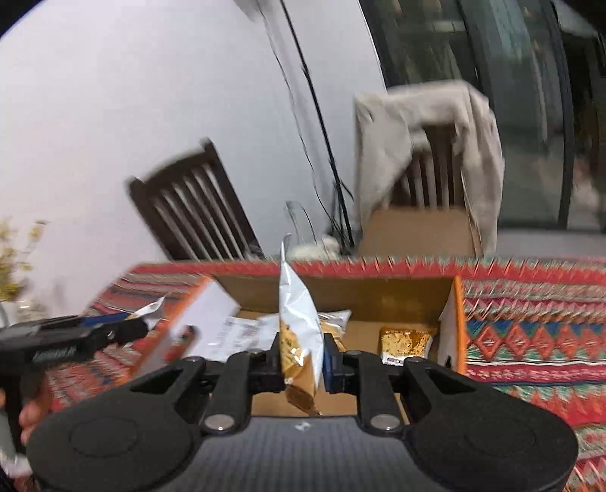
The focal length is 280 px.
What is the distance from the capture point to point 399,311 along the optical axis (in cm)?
29.8

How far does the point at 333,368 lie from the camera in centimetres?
9.8

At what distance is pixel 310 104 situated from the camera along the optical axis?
1345mm

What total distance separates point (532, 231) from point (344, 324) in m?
1.859

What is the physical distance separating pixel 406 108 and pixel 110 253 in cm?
103.3

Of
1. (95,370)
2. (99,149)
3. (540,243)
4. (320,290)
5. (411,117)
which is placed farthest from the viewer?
(540,243)

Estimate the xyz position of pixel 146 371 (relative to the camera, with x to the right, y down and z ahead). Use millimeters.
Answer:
(-190, 117, 286)

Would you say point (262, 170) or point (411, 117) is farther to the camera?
point (262, 170)

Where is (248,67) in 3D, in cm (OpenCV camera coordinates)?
(-27.2, -100.3, 108.6)

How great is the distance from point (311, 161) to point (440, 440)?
1.658 meters

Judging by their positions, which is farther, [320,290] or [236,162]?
[236,162]

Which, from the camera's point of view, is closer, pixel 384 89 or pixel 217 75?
pixel 217 75

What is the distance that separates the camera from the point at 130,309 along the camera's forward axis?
0.532 metres

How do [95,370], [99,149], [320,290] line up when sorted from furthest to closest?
[99,149] → [95,370] → [320,290]

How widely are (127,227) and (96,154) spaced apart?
246 mm

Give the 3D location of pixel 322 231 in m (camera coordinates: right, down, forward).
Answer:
(0.122, -0.275, 1.809)

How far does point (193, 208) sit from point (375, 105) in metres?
0.723

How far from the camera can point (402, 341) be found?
278 mm

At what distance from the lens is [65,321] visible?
21.5 cm

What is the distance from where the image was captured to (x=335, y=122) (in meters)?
1.405

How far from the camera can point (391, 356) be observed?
0.266 metres

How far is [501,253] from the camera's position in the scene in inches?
53.36

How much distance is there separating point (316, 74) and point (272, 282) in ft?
4.650
